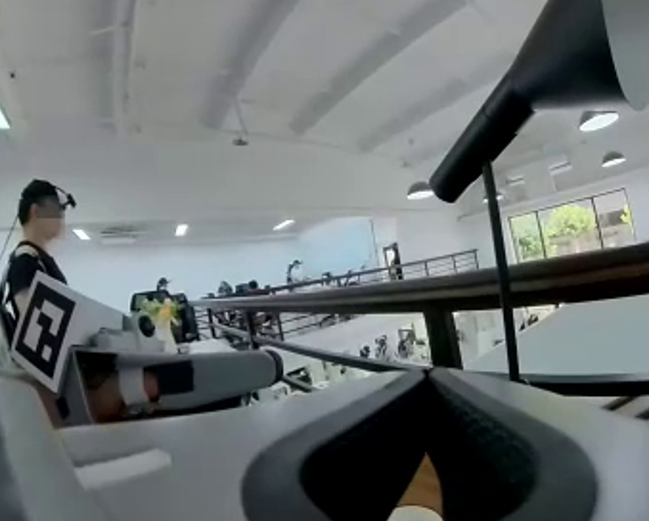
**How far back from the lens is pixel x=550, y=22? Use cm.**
Close to 12.2 centimeters.

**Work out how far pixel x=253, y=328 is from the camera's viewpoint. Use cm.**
It's 226.7 centimeters away.

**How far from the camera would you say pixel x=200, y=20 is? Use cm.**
The camera is 285.0 centimeters from pixel x=200, y=20.

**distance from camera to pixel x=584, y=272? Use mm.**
344 millimeters.

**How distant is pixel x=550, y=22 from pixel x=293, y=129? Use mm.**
I'd say 5930 millimeters.

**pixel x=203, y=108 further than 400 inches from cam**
no

